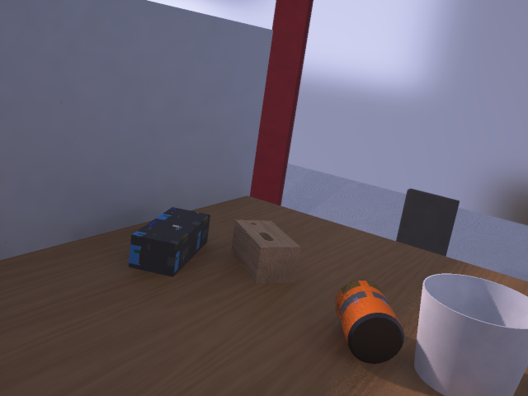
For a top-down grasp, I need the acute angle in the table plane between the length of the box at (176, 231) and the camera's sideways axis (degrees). 79
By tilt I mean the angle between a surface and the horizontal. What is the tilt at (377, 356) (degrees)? 90
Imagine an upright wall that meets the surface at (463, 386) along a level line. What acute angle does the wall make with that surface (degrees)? 7
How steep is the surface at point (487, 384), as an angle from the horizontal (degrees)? 83
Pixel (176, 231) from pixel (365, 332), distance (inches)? 15.0
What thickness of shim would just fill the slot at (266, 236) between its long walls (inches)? 0.7
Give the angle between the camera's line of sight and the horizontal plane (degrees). 15
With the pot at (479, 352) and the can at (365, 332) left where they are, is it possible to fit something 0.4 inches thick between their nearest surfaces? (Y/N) Y
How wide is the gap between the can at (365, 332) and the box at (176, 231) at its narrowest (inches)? 10.5
